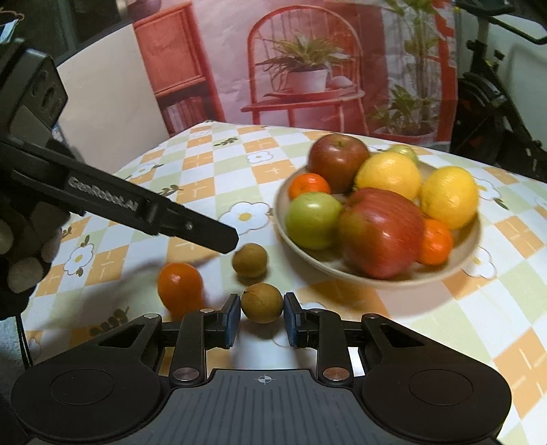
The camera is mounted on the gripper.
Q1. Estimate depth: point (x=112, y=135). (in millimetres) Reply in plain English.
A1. From the viewpoint of this photo, point (x=112, y=135) is 1031 millimetres away.

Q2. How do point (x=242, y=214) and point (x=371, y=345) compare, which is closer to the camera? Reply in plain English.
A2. Looking at point (x=242, y=214) and point (x=371, y=345), what sits nearer the lens is point (x=371, y=345).

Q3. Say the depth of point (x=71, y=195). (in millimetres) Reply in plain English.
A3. The distance between the lens and point (x=71, y=195) is 85 millimetres.

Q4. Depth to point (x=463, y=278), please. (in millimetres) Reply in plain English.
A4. The camera sees point (x=463, y=278) at a depth of 155 millimetres.

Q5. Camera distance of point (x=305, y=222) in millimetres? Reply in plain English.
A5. The scene depth at point (x=305, y=222) is 185 millimetres.

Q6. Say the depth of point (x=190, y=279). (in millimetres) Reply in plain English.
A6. The depth of point (x=190, y=279) is 178 millimetres.

